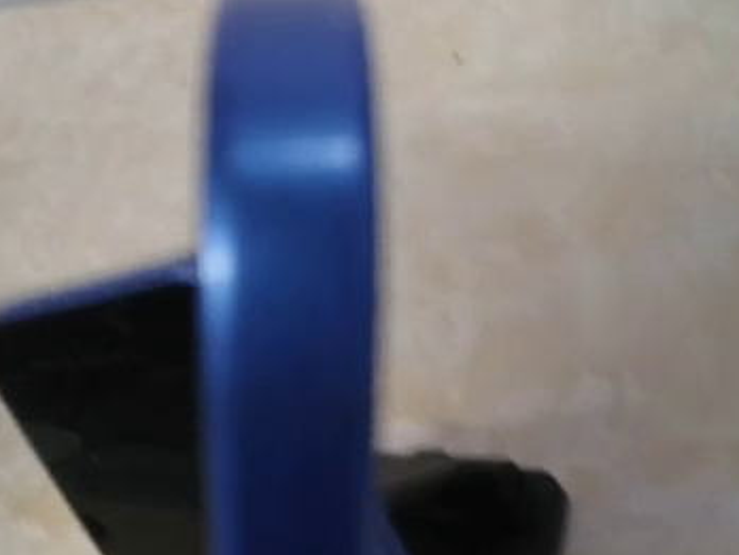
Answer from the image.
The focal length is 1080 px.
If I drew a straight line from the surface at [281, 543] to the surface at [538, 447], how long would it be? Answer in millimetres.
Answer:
About 268 millimetres.
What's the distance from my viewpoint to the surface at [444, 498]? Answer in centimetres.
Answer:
About 30 centimetres.
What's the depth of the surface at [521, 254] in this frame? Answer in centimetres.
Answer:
About 36 centimetres.
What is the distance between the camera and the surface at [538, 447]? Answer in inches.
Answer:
About 13 inches.
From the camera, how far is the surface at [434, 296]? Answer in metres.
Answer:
About 0.37 metres.
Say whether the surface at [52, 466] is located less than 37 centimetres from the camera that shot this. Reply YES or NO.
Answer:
YES.
